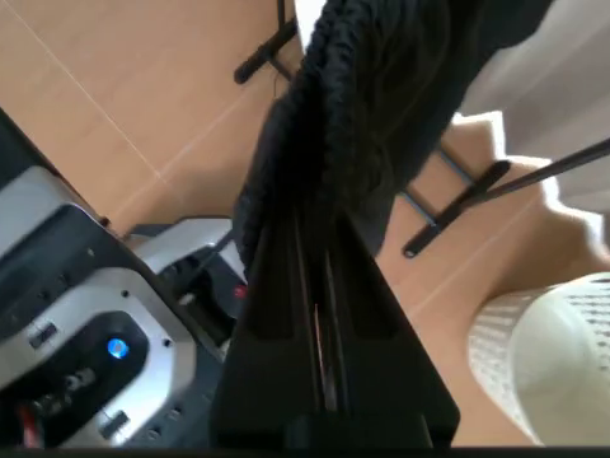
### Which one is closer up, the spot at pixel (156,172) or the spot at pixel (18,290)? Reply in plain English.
The spot at pixel (18,290) is the nearer one.

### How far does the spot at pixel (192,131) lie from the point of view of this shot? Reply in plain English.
I'd say 127 centimetres.

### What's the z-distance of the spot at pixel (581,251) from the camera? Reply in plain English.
It's roughly 123 centimetres from the lens.

